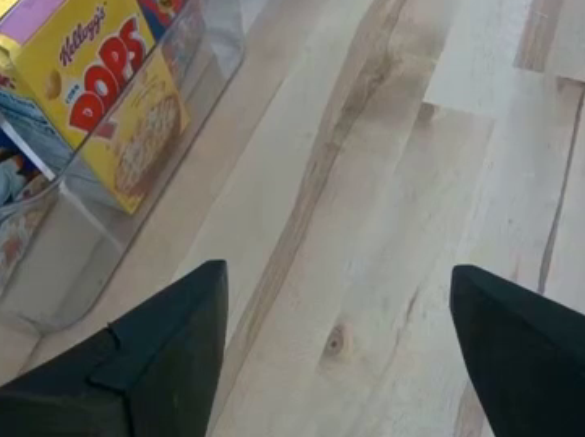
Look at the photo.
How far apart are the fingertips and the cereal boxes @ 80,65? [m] 0.172 m from the fingertips.
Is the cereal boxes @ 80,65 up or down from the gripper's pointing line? Shift up.
